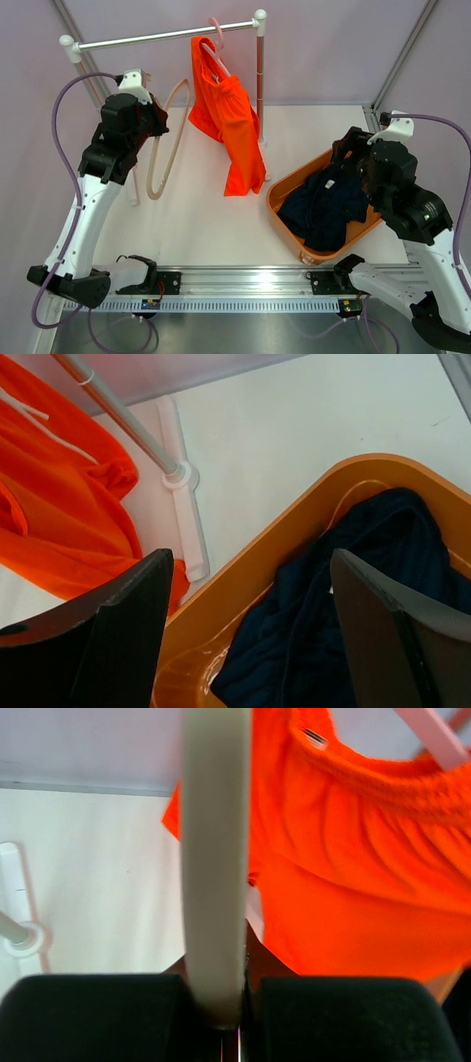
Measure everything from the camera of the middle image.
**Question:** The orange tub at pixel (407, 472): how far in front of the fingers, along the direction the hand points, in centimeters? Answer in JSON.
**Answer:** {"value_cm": 19.9}

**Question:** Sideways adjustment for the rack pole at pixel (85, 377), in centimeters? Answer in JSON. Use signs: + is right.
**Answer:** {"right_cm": -18.6}

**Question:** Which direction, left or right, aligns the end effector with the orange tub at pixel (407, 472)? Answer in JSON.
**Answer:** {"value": "right"}

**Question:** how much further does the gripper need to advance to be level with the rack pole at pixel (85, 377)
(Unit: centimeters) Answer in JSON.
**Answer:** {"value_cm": 30.4}

